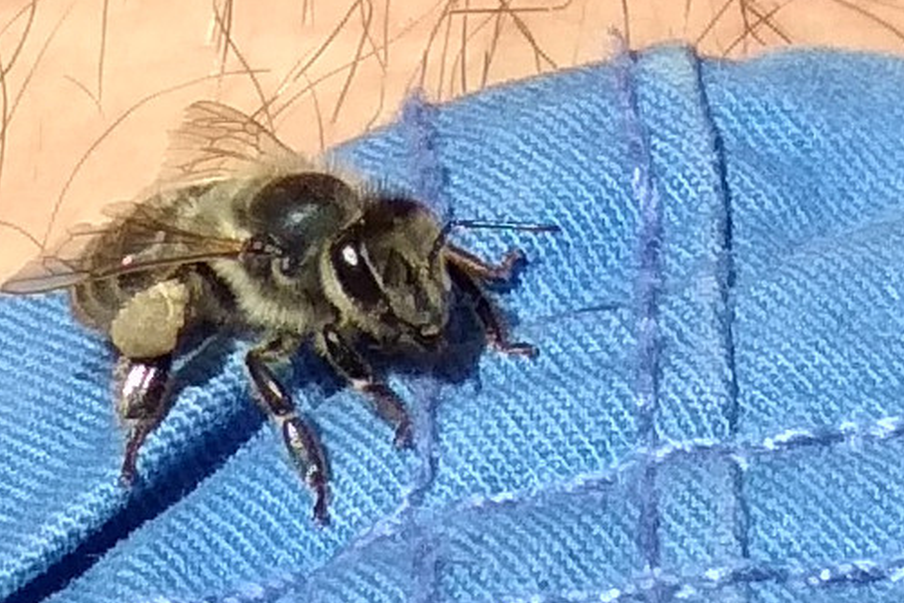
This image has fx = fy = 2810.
How far away does the bee at (269, 280) sit from the point where this was shot? Use a full sentence.

The camera sees the bee at (269, 280) at a depth of 78 mm.

